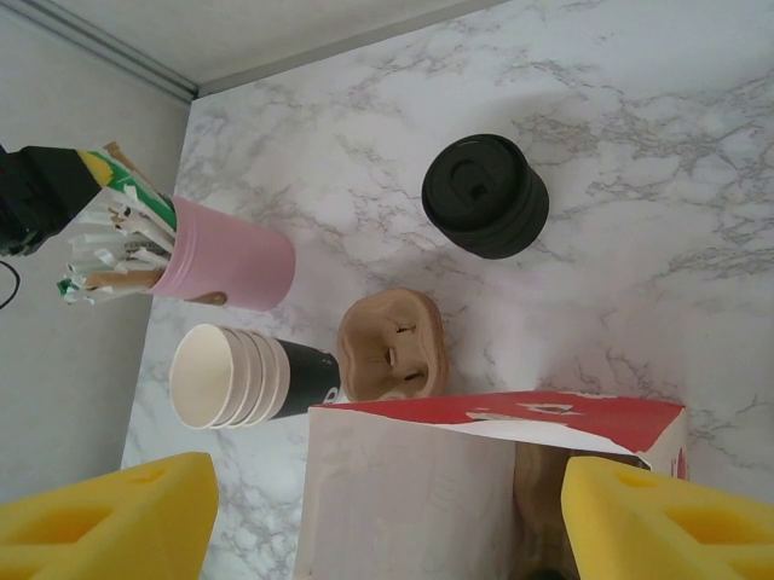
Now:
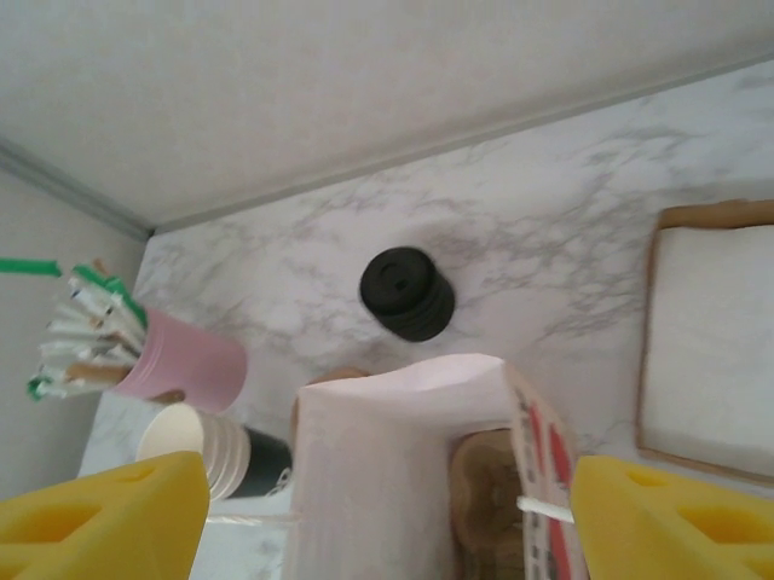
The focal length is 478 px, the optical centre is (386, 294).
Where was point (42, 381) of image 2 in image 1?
[70, 286]
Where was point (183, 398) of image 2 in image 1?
[225, 300]
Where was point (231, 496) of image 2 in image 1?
[272, 418]
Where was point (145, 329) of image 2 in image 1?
[173, 226]
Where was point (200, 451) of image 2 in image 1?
[230, 382]
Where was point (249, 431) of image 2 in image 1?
[289, 347]
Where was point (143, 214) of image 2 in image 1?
[183, 71]
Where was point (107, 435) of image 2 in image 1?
[164, 317]
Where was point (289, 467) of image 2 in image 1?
[337, 384]
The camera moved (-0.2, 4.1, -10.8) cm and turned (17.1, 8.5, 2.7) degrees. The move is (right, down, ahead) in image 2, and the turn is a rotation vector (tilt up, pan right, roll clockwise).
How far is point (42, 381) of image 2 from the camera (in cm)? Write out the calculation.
Match in image 1: (70, 286)
Lens distortion: small
Corrected for the turn = (70, 286) rotated by (-17.1, -8.5, -2.7) degrees = (-60, 461)
Shift in x = -60 - 42 = -102 px
Pixels from centre = -60 - 386 = -446 px
Depth = (focal length × move right - pixels from centre × move ahead) / shift = (478 × (-0.2) - (-446) × (-10.8)) / (-102) = (-95.6 - 4816.8) / (-102) = -4912.4 / (-102) = 48.2 cm
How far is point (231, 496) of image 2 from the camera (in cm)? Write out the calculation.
Match in image 1: (272, 418)
Lens distortion: small
Corrected for the turn = (272, 418) rotated by (-17.1, -8.5, -2.7) degrees = (182, 609)
Shift in y = 609 - 496 = 113 px
Pixels from centre = 609 - 294 = 315 px
Depth = (focal length × move down - pixels from centre × move ahead) / shift = (478 × 4.1 - 315 × (-10.8)) / 113 = (1959.8 - (-3402)) / 113 = 5361.8 / 113 = 47.4 cm
